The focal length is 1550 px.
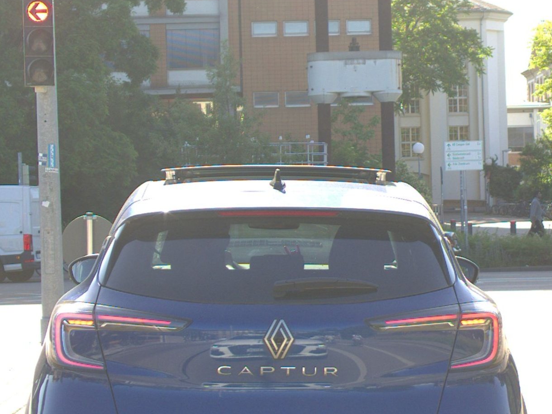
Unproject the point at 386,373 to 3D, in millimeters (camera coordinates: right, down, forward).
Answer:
(356, 533, 5000)

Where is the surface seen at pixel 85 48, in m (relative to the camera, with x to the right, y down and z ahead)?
(-6.56, -5.46, 53.86)

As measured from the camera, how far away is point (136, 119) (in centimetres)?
6175

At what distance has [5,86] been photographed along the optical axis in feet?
174

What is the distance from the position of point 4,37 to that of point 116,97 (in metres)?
4.31

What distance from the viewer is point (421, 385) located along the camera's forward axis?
16.6 ft

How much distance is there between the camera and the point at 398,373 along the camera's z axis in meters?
5.01

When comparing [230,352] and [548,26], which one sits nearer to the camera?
[230,352]

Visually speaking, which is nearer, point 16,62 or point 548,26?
point 16,62

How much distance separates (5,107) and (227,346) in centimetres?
4860

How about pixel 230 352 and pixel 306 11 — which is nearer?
pixel 230 352

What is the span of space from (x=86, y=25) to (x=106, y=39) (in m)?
0.88

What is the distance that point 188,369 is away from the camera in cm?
502

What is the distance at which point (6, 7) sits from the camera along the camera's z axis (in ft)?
170

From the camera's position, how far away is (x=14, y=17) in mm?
52334

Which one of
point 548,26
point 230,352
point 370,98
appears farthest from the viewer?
point 548,26

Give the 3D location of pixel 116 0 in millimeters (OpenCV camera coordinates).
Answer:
(-5818, -7467, 56616)

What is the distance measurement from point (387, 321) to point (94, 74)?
49.5 m

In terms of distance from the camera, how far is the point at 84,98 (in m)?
53.1

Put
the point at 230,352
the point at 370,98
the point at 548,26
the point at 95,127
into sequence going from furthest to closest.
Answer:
the point at 548,26 → the point at 370,98 → the point at 95,127 → the point at 230,352

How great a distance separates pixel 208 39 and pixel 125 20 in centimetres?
2509

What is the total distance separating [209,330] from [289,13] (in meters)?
75.5

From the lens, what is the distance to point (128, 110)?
6339 cm
